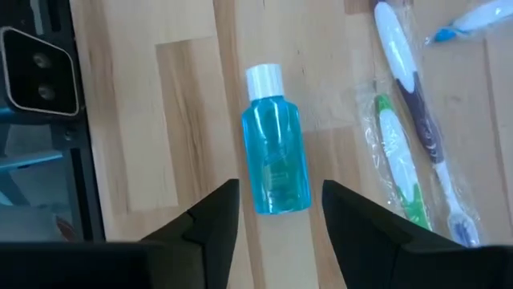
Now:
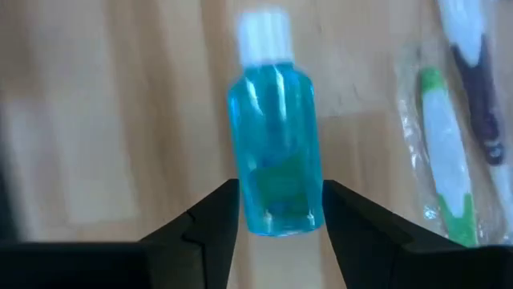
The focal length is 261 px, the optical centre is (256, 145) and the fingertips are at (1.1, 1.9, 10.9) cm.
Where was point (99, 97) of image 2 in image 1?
[153, 121]
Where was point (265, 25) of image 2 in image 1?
[264, 72]
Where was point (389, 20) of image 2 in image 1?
[352, 64]
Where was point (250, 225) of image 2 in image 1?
[256, 208]
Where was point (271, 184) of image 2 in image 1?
[270, 177]
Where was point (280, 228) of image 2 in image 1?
[279, 209]
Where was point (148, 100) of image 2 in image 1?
[186, 123]
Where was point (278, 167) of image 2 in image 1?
[275, 165]
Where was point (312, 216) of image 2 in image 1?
[301, 199]
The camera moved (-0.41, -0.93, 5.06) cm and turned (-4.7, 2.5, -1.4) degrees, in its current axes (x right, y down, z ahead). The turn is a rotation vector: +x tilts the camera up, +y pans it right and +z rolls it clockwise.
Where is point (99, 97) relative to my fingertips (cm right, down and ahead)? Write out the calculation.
Same point in image 1: (153, 121)
Lens distortion: small
With the camera's turn undone = (153, 121) rotated by (4.7, -2.5, 1.4) degrees = (139, 96)
Parallax in x = 139 - 99 = 40 px
Pixels from centre = 139 - 256 = -117 px
Depth = (focal length · move right - pixels from centre · move ahead) / parallax = (261 · (-0.41) - (-117) · 5.06) / 40 = (-107.01 - (-592.02)) / 40 = 485.01 / 40 = 12.1 cm
Right of the camera = (x - centre x) · depth / focal length = (99 - 256) · 12.1 / 261 = -7.3 cm
Down from the camera = (y - centre y) · depth / focal length = (97 - 145) · 12.1 / 261 = -2.2 cm
Offset = (right, down, depth) - fingertips = (-7.3, -2.2, 12.1) - (1.1, 1.9, 10.9) = (-8.4, -4.1, 1.2) cm
Would closing now pinch that exact spot? no
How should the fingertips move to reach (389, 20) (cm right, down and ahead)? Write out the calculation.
Same point in image 1: (352, 64)
Lens distortion: small
With the camera's turn undone = (352, 64) rotated by (4.7, -2.5, 1.4) degrees = (344, 44)
Parallax in x = 344 - 389 = -45 px
Pixels from centre = 344 - 256 = 88 px
Depth = (focal length · move right - pixels from centre · move ahead) / parallax = (261 · (-0.41) - 88 · 5.06) / (-45) = (-107.01 - 445.28) / (-45) = -552.29 / (-45) = 12.3 cm
Right of the camera ≈ 6.4 cm
Down from the camera ≈ -6.0 cm
Offset = (right, down, depth) - fingertips = (6.4, -6.0, 12.3) - (1.1, 1.9, 10.9) = (5.3, -7.9, 1.4) cm
Would closing now pinch that exact spot? no
